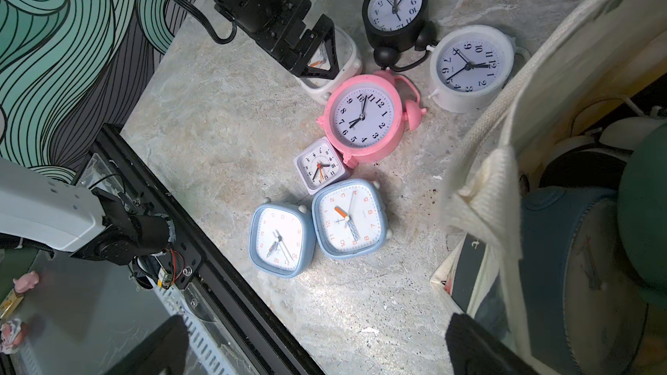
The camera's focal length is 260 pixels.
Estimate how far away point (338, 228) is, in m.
0.355
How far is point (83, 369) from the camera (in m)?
0.503
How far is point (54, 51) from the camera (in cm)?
49.3
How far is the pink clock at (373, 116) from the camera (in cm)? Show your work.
True size: about 10.9 cm
Edges: (348, 79), (395, 147)
Apparent size = sqrt((395 - 348)^2 + (147 - 79)^2) = 83 px
Depth = focal length * true size / apparent size = 260 * 10.9 / 83 = 34.1 cm
